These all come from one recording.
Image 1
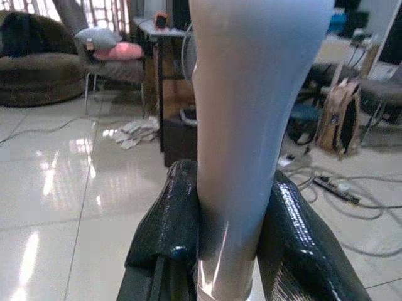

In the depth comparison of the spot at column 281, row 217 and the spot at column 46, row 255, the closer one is the spot at column 281, row 217.
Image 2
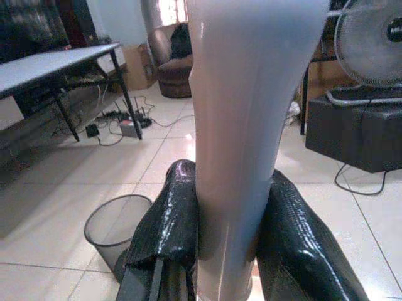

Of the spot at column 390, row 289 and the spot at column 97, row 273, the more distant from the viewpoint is the spot at column 97, row 273.
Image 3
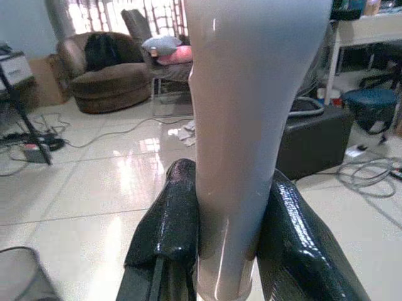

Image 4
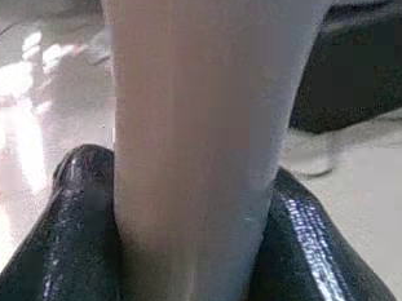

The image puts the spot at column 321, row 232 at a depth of 7cm.
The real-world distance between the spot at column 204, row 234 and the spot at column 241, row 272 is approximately 1cm.
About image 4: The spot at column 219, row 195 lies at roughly 6cm from the camera.
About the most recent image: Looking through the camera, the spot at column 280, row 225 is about 7cm away.
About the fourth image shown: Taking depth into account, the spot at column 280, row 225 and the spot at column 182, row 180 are 2cm apart.
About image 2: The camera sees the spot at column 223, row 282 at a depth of 8cm.
